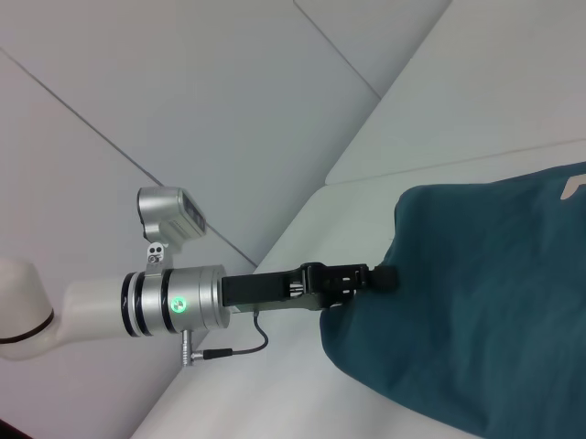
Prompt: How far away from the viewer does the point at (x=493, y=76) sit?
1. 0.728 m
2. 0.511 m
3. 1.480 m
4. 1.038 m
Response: 1

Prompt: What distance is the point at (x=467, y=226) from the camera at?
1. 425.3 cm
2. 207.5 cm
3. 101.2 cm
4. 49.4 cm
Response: 4

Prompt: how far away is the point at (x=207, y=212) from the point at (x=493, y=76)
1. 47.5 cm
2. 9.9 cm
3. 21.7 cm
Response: 1

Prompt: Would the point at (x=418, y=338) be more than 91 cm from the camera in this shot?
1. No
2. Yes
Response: 1

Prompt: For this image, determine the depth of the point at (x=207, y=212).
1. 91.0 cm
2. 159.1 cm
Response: 1

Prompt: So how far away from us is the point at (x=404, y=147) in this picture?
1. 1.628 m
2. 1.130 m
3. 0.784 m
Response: 3

